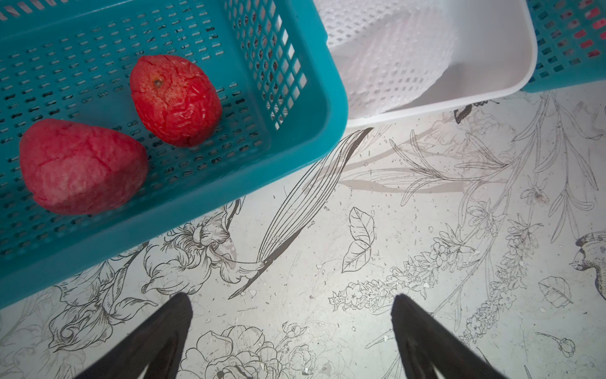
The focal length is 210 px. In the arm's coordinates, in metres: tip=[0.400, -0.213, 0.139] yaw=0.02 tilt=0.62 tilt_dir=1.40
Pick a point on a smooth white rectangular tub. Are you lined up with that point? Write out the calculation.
Smooth white rectangular tub: pixel (492, 66)
Spot straight below the gripper: (277, 256)
Error right in the picture ≈ 0.228 m
Error up in the picture ≈ 0.185 m
Picture right, in the arm's axes = (cos(yaw), sin(yaw)) = (cos(0.02), sin(0.02)) = (1.000, 0.020)
Picture up, in the arm's axes = (-sin(yaw), cos(yaw)) = (-0.020, 1.000)
Move = error right × picture right + error up × picture up = 0.228 × (1.000, 0.020) + 0.185 × (-0.020, 1.000) = (0.224, 0.190) m
New position = tip + move = (0.400, -0.213) + (0.224, 0.190) = (0.624, -0.023) m
Length of the move = √(0.224² + 0.190²) = 0.294 m
Lined up (within 0.02 m)? 0.294 ≥ 0.02, so no
